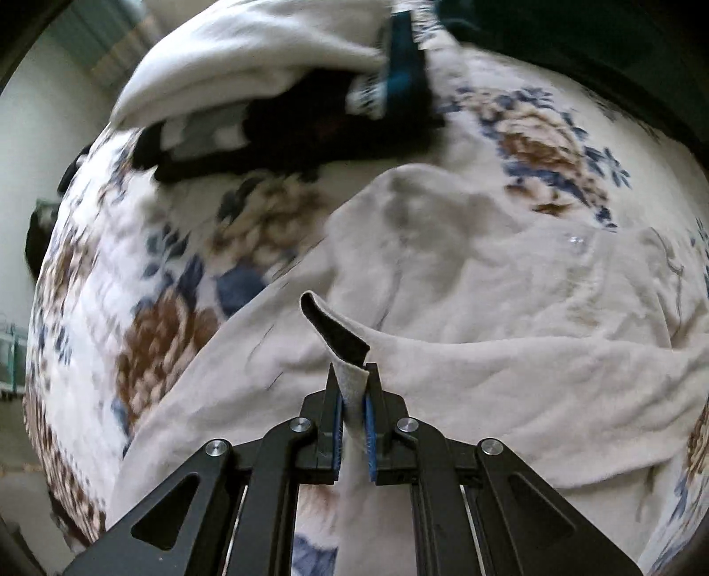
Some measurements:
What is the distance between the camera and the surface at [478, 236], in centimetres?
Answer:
Roughly 13.6 cm.
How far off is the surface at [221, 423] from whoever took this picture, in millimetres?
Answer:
Roughly 116 mm.
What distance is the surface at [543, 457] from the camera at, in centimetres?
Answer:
Roughly 8.5 cm.
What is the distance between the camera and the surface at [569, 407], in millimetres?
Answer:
Roughly 90 mm.
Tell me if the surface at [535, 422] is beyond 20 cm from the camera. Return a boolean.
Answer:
False
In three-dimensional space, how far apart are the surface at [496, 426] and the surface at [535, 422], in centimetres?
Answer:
Roughly 2.2 cm.
